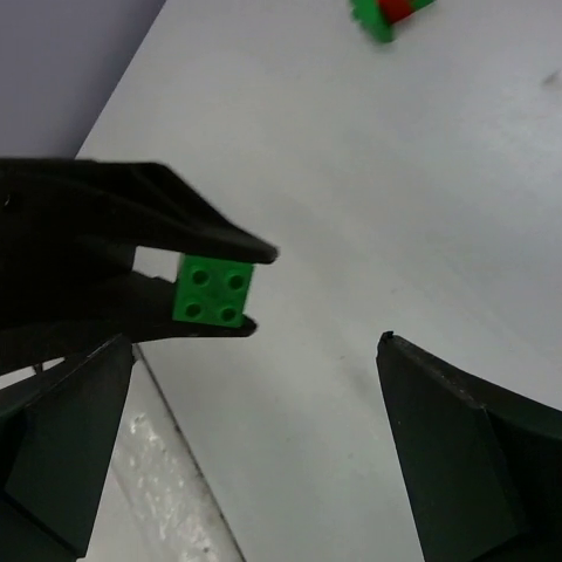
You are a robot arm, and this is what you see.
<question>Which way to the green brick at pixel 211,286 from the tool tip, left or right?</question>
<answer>left</answer>
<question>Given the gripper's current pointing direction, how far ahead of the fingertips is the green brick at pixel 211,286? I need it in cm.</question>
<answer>5</answer>
